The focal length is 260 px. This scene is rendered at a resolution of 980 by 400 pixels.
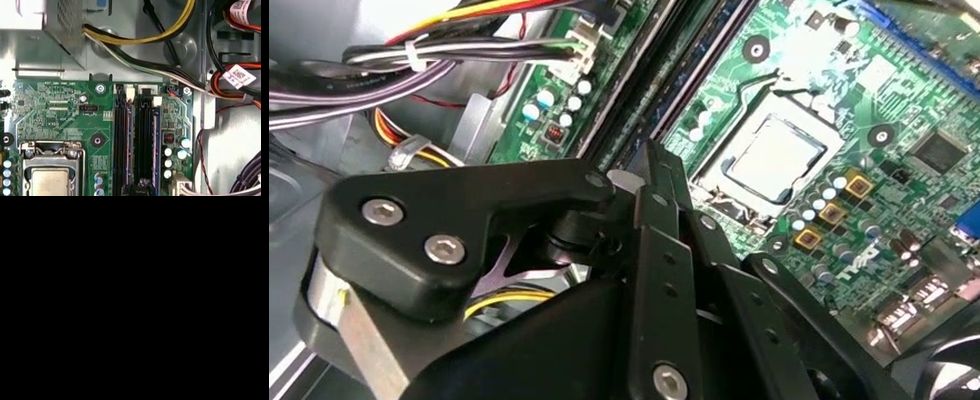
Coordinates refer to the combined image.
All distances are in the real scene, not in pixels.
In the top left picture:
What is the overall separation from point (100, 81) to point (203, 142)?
4.24 inches

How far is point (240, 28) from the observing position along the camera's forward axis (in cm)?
17.0

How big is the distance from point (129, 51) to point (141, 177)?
0.10 metres

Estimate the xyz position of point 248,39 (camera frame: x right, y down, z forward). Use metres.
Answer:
(0.104, -0.051, 0.234)

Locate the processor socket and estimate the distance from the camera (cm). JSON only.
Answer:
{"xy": [51, 184], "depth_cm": 20.9}

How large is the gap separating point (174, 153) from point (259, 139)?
90mm

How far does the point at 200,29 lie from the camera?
0.23m

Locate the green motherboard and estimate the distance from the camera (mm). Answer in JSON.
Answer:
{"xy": [67, 110], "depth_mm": 215}

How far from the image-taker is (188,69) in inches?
9.23

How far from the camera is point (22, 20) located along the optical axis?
0.241 feet

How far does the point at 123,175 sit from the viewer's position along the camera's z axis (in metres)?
0.21

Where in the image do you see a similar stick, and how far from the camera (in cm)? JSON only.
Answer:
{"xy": [129, 142], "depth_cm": 21.3}

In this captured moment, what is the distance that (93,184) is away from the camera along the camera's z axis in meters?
0.22

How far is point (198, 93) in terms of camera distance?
0.23 m

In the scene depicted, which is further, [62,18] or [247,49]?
[247,49]

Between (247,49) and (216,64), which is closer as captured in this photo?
(216,64)

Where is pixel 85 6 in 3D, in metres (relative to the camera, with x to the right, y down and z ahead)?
(-0.036, -0.073, 0.207)

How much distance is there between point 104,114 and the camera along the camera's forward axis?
0.22m

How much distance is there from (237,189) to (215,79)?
0.08 metres

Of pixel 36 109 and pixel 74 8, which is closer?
pixel 74 8
